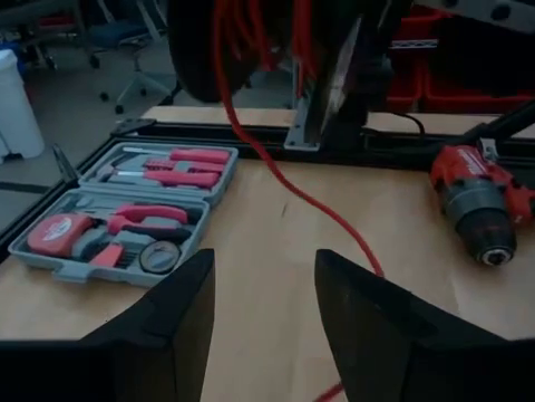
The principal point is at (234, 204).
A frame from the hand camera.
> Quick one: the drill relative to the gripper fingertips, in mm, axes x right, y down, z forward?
(241, -23, 238)
